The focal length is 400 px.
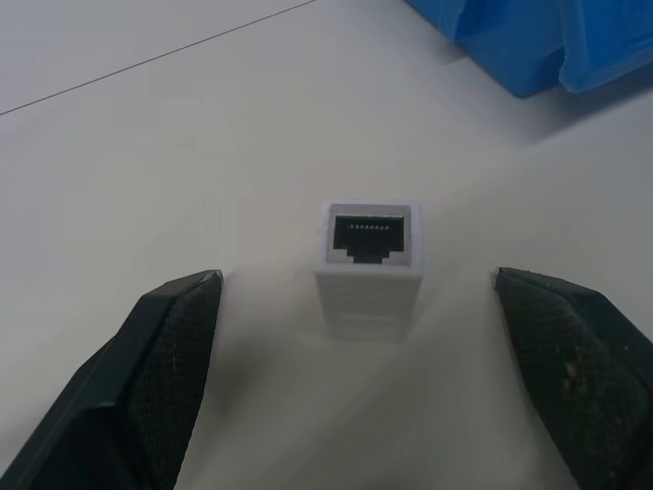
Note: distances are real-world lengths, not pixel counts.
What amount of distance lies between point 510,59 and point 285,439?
13.4 cm

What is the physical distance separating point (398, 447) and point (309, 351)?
29 mm

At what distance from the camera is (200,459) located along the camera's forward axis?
0.086 meters

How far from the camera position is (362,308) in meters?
0.089

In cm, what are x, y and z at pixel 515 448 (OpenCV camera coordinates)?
(4.0, 4.3, 8.5)

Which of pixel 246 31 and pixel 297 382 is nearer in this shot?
pixel 297 382

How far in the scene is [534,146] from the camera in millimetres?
129

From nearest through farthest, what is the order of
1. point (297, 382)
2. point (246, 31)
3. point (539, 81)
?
point (297, 382), point (539, 81), point (246, 31)

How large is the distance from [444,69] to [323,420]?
12.9 centimetres

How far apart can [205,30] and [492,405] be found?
0.183 meters

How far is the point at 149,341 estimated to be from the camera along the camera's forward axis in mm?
64

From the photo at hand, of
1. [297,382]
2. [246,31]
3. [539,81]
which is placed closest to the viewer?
[297,382]

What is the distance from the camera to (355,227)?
0.278ft

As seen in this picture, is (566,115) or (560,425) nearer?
(560,425)

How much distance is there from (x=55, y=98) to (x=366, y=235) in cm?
15.2

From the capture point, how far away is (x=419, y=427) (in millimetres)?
89

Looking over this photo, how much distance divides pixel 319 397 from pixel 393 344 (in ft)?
0.072

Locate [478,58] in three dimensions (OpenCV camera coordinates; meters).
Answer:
(0.055, -0.069, 0.146)

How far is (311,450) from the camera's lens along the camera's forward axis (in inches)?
3.42

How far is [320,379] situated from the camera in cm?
9.5

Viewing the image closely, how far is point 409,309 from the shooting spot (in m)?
0.088

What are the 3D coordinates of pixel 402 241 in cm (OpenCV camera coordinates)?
(1.5, -0.1, 8.2)

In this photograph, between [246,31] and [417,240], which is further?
[246,31]
